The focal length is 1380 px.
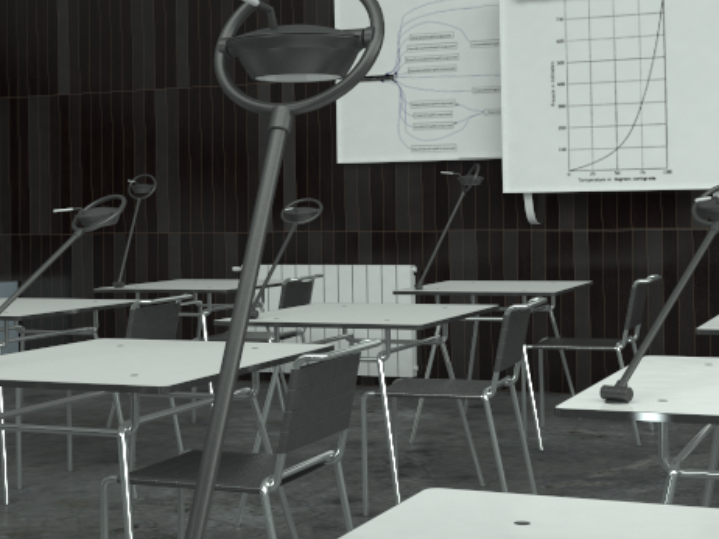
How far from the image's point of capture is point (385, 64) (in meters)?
7.73

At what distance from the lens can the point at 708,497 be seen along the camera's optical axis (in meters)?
3.10

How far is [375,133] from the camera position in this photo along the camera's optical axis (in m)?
7.77

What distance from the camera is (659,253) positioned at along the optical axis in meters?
7.28

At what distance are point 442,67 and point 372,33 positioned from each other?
6.59 metres

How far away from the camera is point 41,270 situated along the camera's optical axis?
3.21 meters

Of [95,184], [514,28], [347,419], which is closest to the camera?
[347,419]

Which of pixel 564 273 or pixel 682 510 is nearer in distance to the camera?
pixel 682 510

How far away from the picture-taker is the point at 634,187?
7.08 meters

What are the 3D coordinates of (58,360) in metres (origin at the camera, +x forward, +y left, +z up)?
(3.23, 0.71, -0.21)

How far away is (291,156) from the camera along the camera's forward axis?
315 inches

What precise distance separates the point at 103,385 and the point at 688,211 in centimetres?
499

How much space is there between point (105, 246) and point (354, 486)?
388 centimetres

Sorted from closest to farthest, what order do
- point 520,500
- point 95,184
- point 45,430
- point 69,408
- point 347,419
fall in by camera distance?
point 520,500
point 45,430
point 347,419
point 69,408
point 95,184

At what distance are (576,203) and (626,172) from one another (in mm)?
409

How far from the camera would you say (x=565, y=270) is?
7454 mm

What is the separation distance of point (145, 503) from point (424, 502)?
328 centimetres

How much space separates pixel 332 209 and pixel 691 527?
6473 millimetres

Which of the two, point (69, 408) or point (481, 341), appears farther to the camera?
point (481, 341)

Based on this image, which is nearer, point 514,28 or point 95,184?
point 514,28

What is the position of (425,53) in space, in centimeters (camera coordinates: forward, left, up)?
(765, -37, 120)

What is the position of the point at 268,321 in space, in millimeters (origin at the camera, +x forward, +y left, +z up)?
(4331, 286, -163)

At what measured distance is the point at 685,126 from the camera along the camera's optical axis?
6979 millimetres
